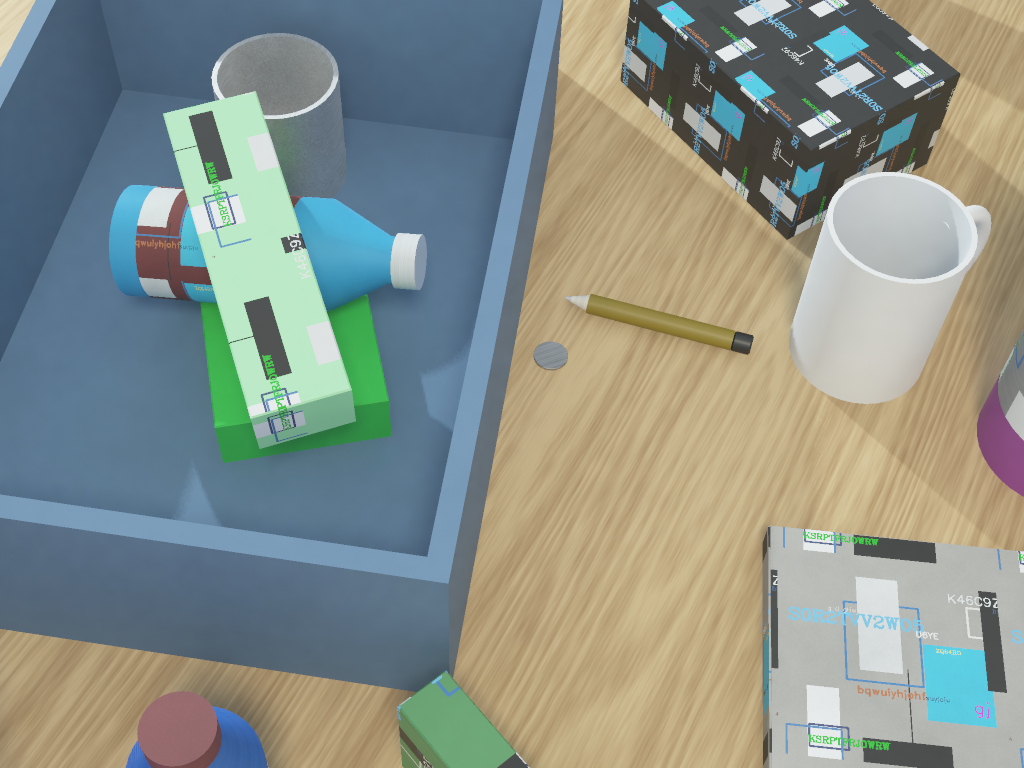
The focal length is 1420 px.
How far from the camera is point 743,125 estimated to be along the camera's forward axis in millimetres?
876

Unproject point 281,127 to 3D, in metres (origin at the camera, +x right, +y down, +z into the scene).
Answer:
(-0.134, -0.150, 0.830)

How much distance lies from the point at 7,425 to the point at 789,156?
0.477 m

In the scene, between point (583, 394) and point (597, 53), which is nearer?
point (583, 394)

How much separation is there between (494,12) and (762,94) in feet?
0.551

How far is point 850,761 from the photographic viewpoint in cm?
67.6

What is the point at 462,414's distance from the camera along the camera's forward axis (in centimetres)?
66.3

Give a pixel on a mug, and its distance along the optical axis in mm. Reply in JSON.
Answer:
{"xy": [287, 89], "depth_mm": 901}

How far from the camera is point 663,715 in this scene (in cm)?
70.6

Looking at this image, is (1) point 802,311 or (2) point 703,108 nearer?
(1) point 802,311

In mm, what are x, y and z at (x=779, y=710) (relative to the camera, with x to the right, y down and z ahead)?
(130, 158, 690)

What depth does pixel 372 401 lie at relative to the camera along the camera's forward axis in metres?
0.764

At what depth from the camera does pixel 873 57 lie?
0.878 meters

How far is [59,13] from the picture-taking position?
83.1 cm

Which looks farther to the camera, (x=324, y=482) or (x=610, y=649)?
(x=324, y=482)

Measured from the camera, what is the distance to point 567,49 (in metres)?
0.991

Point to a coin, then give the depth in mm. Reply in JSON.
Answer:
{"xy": [550, 355], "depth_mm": 832}

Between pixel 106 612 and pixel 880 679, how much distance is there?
1.243 ft

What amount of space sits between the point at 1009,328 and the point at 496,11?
1.189 ft
